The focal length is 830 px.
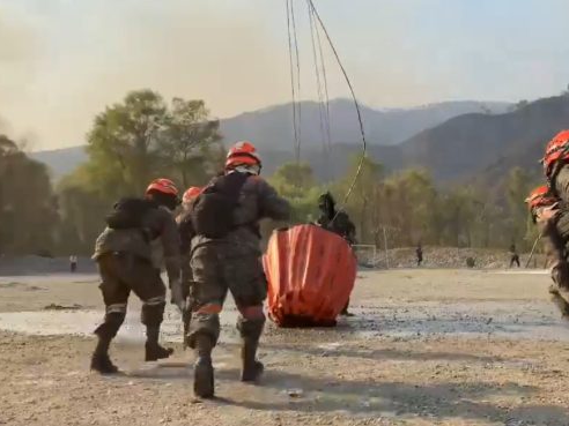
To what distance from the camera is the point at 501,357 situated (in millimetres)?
8286

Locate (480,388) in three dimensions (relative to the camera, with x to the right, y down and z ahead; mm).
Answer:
(1564, 1404, 6563)

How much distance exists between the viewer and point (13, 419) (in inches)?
235

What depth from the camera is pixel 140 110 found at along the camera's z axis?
235 feet

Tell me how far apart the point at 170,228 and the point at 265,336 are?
2467 millimetres

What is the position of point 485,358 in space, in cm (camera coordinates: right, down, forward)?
(201, 147, 826)

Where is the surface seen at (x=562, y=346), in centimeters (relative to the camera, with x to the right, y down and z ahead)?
(306, 148, 898)

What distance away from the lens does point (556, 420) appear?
5352 mm

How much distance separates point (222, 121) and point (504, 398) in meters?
70.4

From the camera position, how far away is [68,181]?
250 ft

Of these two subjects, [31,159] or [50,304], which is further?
[31,159]

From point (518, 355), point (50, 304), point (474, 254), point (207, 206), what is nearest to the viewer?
point (207, 206)

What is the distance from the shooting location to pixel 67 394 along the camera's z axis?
6837 mm

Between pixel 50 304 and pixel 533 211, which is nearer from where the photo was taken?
pixel 533 211

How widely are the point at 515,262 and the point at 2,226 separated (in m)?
36.5

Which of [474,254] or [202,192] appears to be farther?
[474,254]

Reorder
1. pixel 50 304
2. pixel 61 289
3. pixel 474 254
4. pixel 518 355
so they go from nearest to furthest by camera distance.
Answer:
1. pixel 518 355
2. pixel 50 304
3. pixel 61 289
4. pixel 474 254

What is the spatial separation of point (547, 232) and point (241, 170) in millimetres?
3329

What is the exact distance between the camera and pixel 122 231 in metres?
8.43

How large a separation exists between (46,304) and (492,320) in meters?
10.4

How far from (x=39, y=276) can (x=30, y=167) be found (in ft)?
88.2

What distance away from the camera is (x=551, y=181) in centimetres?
564

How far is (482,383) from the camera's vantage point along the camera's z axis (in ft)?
22.2
